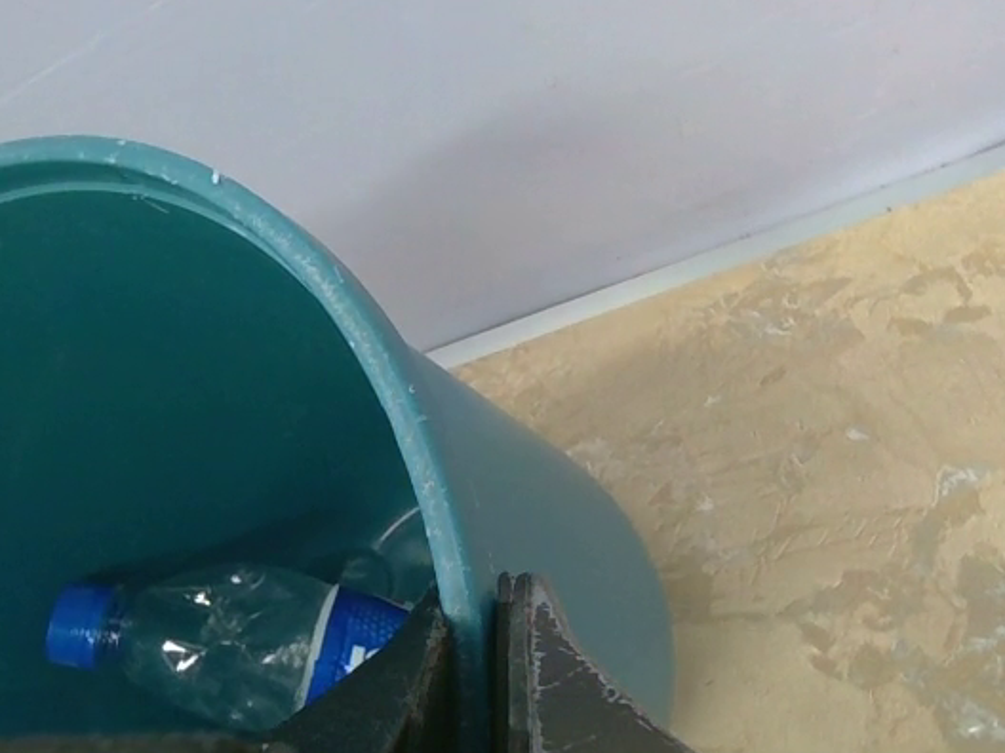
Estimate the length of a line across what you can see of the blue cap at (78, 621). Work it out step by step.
Actual size ≈ 2.4 cm
Opposite edges: (66, 664), (89, 584)
Size in the image = sqrt((89 - 66)^2 + (664 - 584)^2) = 83 px
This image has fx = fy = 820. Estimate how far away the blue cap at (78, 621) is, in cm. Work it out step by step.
Depth = focal length * actual size / size in the image = 820 * 2.4 / 83 = 23.7 cm
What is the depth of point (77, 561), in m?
0.249
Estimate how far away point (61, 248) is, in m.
0.187
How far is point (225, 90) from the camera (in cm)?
33.5
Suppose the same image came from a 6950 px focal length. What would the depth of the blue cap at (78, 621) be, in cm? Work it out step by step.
Depth = focal length * actual size / size in the image = 6950 * 2.4 / 83 = 201.0 cm
